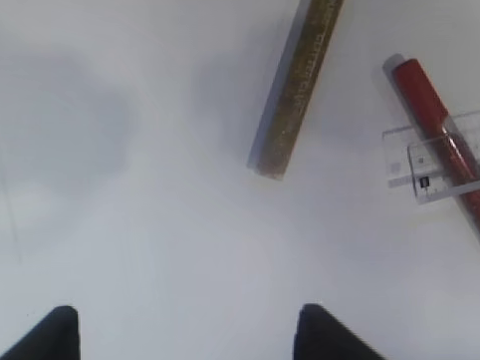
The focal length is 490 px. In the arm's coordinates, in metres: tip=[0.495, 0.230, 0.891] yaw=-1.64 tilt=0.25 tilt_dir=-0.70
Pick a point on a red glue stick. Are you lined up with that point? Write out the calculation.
Red glue stick: pixel (422, 92)
Where the gripper would land: (147, 232)
Error right in the image ≈ 0.133 m
Error up in the image ≈ 0.069 m
Image right, in the arm's axes = (cos(yaw), sin(yaw)) = (cos(-1.64), sin(-1.64)) = (-0.069, -0.998)
Image up, in the arm's axes = (-sin(yaw), cos(yaw)) = (0.998, -0.069)
Move = error right × image right + error up × image up = 0.133 × (-0.069, -0.998) + 0.069 × (0.998, -0.069) = (0.060, -0.137) m
Target = tip + move = (0.495, 0.230) + (0.060, -0.137) = (0.555, 0.093) m
Length of the move = √(0.060² + (-0.137)²) = 0.150 m
Lined up (within 0.02 m)? 0.150 ≥ 0.02, so no
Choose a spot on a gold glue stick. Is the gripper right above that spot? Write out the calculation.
Gold glue stick: pixel (304, 78)
Where the gripper would land: (147, 232)
Error right in the image ≈ 0.072 m
Error up in the image ≈ 0.074 m
Image right, in the arm's axes = (cos(yaw), sin(yaw)) = (cos(-1.64), sin(-1.64)) = (-0.069, -0.998)
Image up, in the arm's axes = (-sin(yaw), cos(yaw)) = (0.998, -0.069)
Move = error right × image right + error up × image up = 0.072 × (-0.069, -0.998) + 0.074 × (0.998, -0.069) = (0.069, -0.077) m
Target = tip + move = (0.495, 0.230) + (0.069, -0.077) = (0.564, 0.153) m
Length of the move = √(0.069² + (-0.077)²) = 0.103 m
Lined up (within 0.02 m)? 0.103 ≥ 0.02, so no
